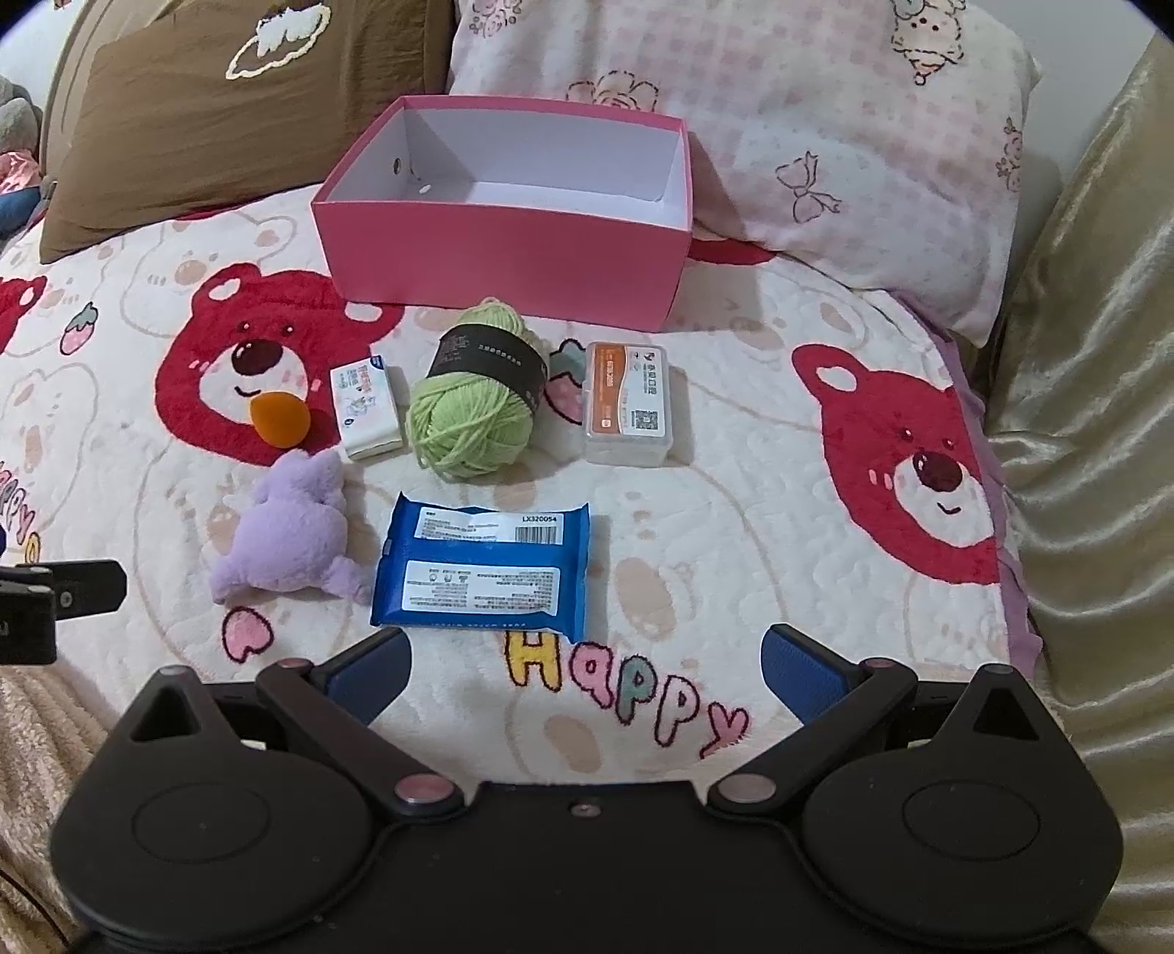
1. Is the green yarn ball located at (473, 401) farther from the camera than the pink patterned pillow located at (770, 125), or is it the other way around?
pink patterned pillow
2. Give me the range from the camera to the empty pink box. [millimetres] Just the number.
362
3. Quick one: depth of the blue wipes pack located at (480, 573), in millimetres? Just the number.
303
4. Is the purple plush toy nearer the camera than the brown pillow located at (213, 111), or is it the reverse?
purple plush toy
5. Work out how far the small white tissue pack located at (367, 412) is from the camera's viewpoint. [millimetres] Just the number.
354
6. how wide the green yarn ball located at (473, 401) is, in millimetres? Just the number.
75
